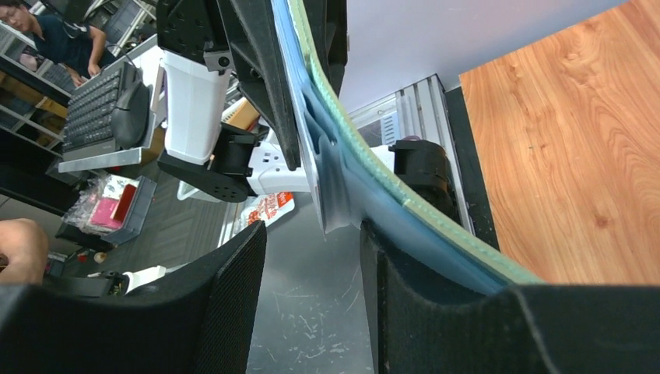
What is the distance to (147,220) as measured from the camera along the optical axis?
315.8 centimetres

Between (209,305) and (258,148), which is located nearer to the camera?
(209,305)

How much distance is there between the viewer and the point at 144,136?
1.523 ft

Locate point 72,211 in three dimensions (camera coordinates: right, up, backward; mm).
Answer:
(-2502, -259, -3262)

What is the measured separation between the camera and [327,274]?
58.6 cm

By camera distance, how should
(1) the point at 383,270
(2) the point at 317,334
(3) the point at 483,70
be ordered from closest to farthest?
(1) the point at 383,270, (2) the point at 317,334, (3) the point at 483,70

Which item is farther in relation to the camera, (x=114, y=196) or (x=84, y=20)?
(x=114, y=196)

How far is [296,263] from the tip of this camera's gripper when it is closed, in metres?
0.51

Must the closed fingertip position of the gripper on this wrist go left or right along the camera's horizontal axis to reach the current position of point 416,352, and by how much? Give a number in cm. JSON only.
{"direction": "right", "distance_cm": 2.1}

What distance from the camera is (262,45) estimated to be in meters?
0.12

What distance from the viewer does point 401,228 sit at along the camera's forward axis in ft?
0.35

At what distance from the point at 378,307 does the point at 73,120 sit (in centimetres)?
79.1

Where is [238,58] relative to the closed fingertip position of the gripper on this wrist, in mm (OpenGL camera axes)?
(-39, 84, -21)

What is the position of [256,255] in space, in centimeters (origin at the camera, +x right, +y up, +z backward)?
(-2.7, -2.7, -12.7)

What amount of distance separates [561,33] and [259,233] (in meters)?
0.65

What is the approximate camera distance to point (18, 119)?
364.4 cm

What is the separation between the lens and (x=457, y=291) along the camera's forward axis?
0.239ft

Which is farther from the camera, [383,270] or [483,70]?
[483,70]

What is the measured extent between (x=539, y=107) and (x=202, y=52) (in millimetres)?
488

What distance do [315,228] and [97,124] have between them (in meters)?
0.42

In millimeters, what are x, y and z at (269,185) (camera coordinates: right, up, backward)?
(-77, -1, -453)

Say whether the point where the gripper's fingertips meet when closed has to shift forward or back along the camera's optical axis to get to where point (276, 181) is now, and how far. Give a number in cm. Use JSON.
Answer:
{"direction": "forward", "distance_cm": 29.8}

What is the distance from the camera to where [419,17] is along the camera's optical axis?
580 millimetres

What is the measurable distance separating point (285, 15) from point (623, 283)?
45.4 cm

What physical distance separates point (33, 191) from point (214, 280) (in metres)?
4.43

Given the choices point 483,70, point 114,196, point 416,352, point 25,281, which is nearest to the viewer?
point 416,352

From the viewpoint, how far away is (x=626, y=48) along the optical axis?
47.4cm
